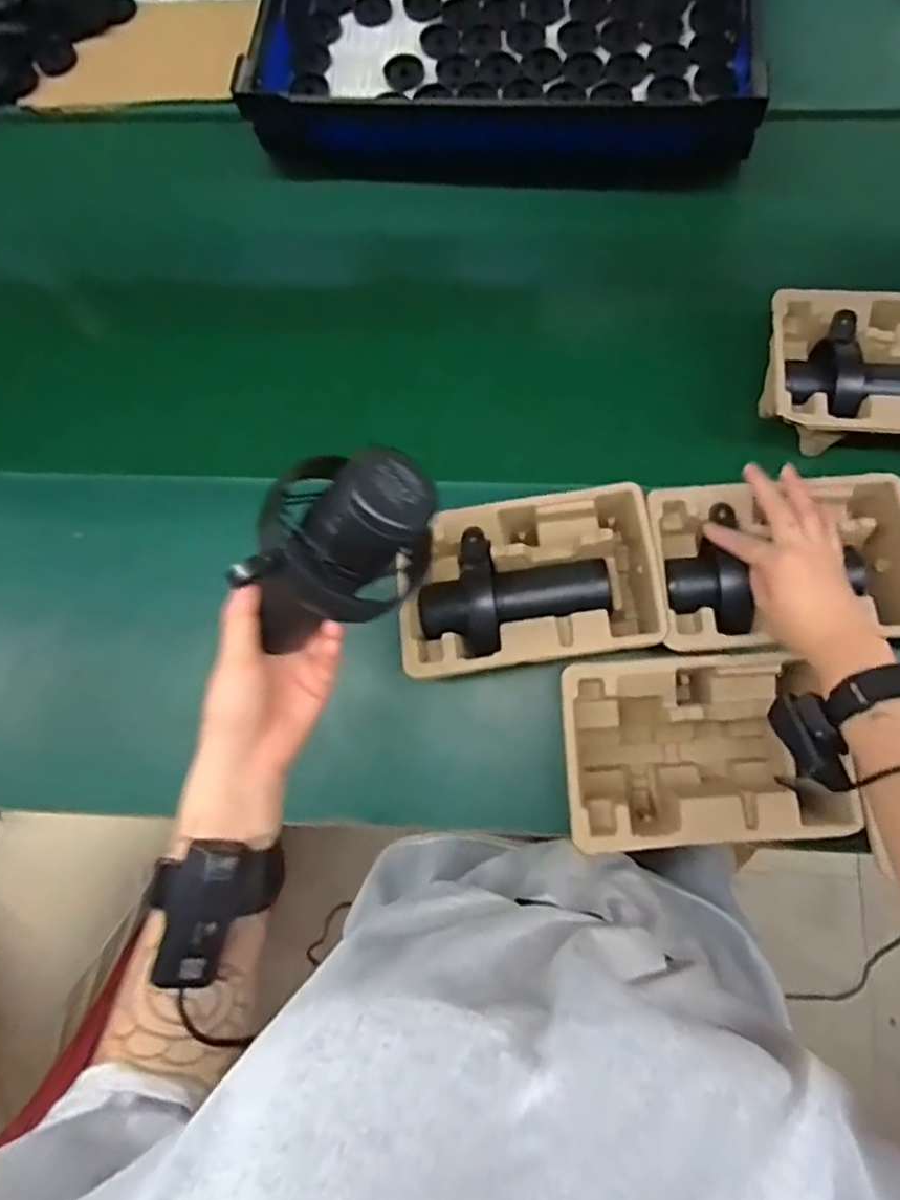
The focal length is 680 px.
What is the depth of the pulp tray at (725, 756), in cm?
61.1
